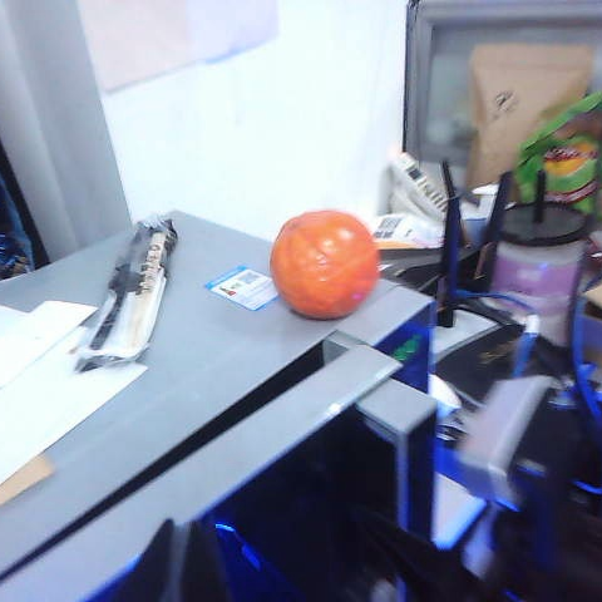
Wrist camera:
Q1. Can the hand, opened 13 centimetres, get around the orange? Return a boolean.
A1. True

